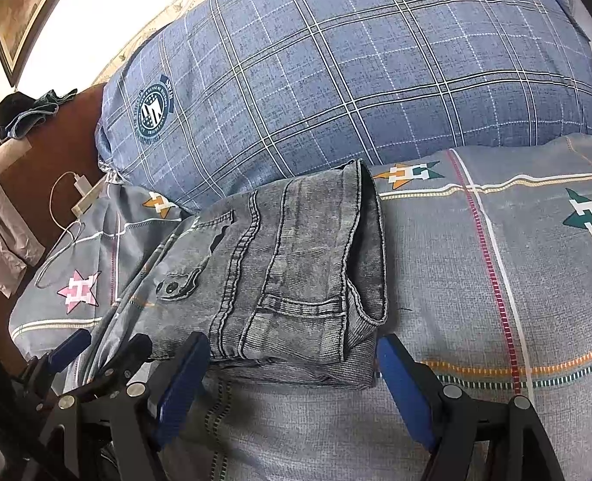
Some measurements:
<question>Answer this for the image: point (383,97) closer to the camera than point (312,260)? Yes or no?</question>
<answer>No.</answer>
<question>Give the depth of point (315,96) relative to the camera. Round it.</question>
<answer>40 centimeters.</answer>
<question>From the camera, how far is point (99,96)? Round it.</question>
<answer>65 centimeters.</answer>
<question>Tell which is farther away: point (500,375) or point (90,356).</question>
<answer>Point (90,356).</answer>
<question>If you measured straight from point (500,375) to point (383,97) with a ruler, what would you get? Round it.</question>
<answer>40 centimeters.</answer>
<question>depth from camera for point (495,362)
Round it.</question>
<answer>13 centimeters.</answer>
